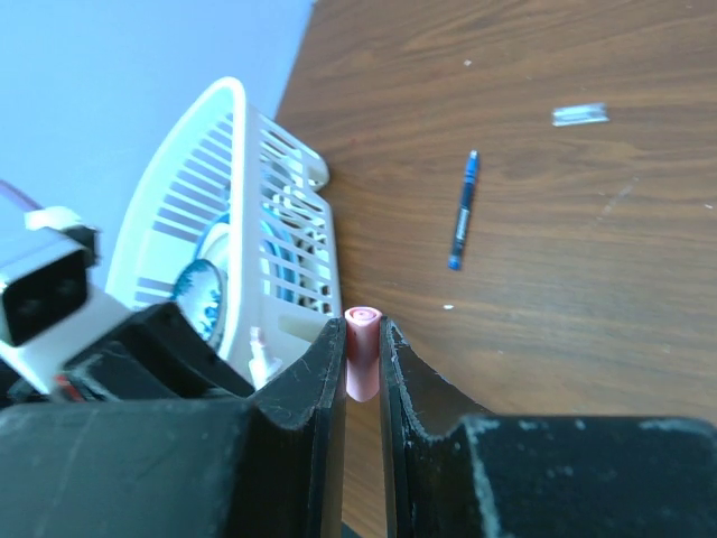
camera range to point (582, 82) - 37.9cm
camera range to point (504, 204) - 39.8cm
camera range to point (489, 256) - 39.5cm
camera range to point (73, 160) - 60.2cm
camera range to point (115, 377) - 20.1cm
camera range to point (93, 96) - 60.5cm
